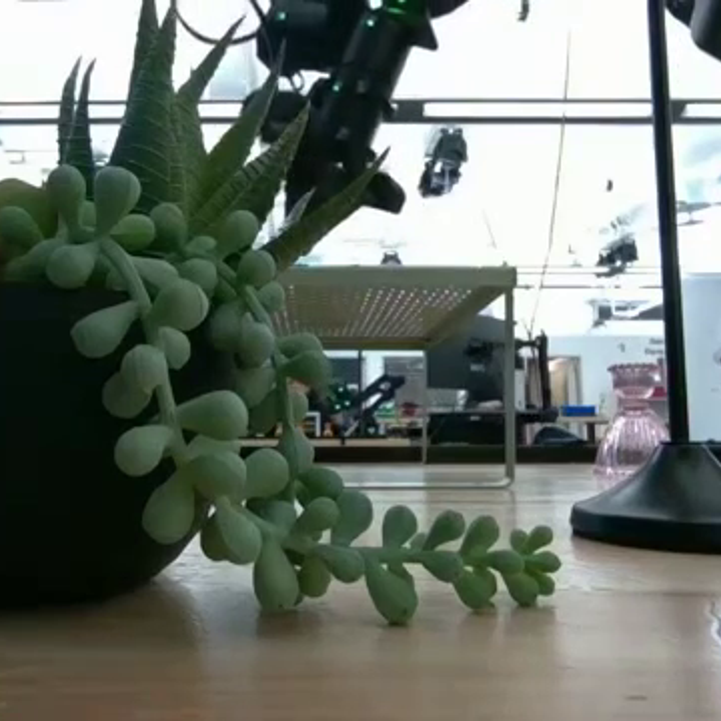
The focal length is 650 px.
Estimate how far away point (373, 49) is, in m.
0.54
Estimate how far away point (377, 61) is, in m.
0.54
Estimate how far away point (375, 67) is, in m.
0.54
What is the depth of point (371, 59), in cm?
54.0
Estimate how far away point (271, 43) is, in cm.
58.6
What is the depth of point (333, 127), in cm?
54.3
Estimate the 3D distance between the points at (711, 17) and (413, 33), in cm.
21.5
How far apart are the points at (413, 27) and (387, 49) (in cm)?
2.7
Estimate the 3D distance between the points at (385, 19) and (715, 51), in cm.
24.9
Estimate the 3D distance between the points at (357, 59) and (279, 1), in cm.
10.5
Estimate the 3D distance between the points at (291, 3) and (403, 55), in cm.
11.4
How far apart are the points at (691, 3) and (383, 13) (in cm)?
23.7
